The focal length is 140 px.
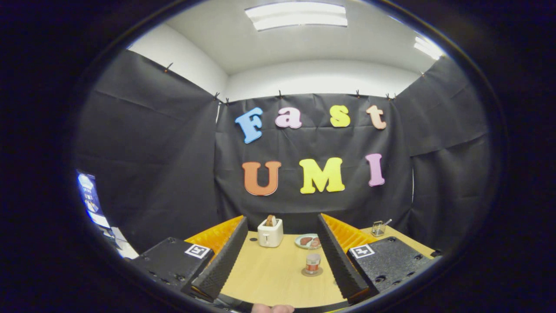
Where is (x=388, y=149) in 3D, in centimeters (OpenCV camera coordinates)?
(101.2, -13.0, 106.8)

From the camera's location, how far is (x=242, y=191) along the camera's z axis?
1.113 metres

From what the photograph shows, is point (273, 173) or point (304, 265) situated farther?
point (273, 173)

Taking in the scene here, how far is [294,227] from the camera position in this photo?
1.002 meters

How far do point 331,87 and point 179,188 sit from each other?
2.196 metres

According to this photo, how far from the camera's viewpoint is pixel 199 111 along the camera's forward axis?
104.7cm

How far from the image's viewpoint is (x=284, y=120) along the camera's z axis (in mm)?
1250

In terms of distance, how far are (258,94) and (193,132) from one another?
0.840 metres

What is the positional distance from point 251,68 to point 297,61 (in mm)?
872

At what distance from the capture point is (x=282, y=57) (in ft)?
6.081

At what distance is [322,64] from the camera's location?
183.1 cm

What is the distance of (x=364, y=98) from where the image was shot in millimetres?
1248

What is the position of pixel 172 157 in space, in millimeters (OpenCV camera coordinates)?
(-773, -38, 792)

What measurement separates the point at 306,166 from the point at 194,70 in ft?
7.222

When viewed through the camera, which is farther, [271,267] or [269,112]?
[269,112]

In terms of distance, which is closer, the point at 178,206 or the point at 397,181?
the point at 178,206

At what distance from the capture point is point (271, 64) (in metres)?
2.010
